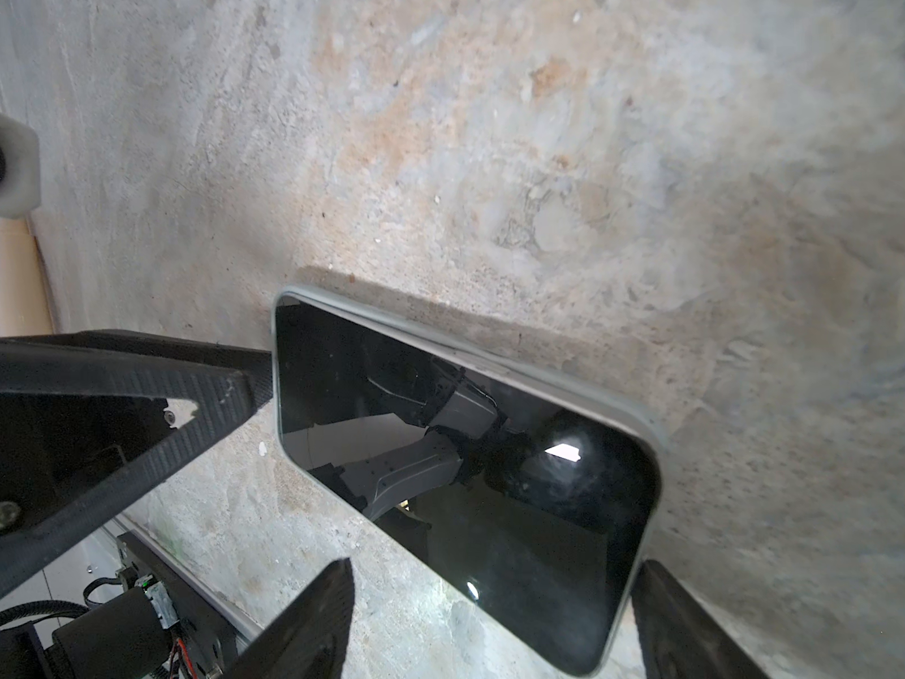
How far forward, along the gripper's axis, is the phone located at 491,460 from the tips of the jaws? 0.8 inches.
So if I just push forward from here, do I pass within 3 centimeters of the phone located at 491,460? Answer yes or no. Yes.
